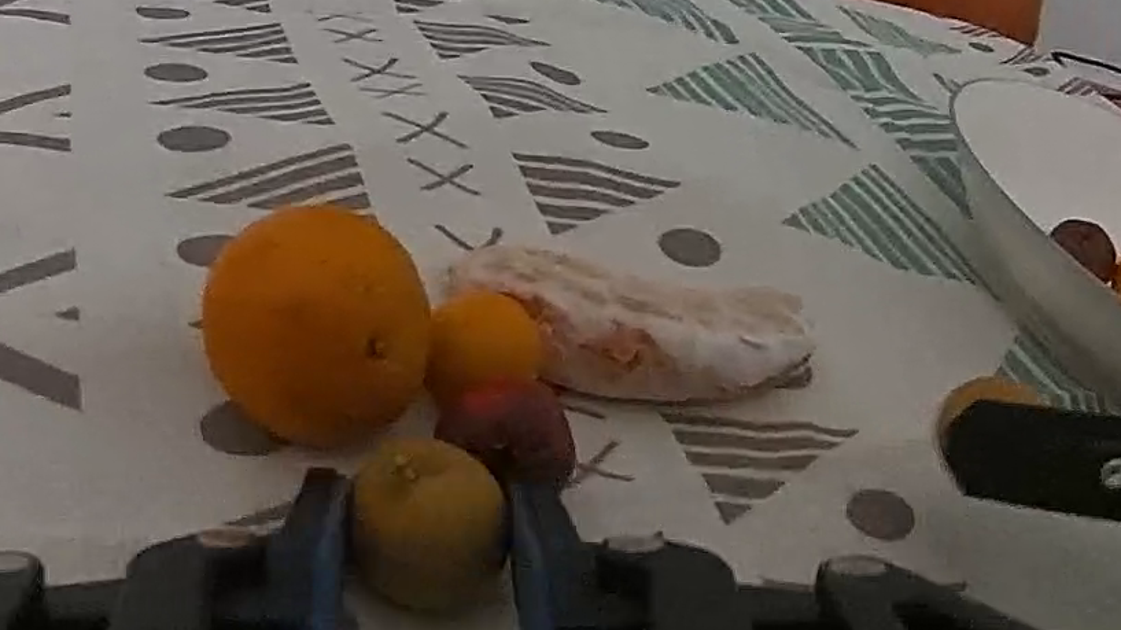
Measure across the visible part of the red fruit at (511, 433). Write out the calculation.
Real span ≈ 2.4 cm
Edges: (437, 433), (571, 433)
Span in the image = 571 − 437 = 134 px
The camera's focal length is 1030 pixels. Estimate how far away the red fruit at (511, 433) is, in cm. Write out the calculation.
Distance = focal length × real span / span in the image = 1030 × 2.4 / 134 = 18.4 cm
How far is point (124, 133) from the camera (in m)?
0.25
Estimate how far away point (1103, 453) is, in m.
0.14
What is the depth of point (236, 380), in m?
0.17
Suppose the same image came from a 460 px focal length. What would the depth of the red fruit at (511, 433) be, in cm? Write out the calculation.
Distance = focal length × real span / span in the image = 460 × 2.4 / 134 = 8.2 cm
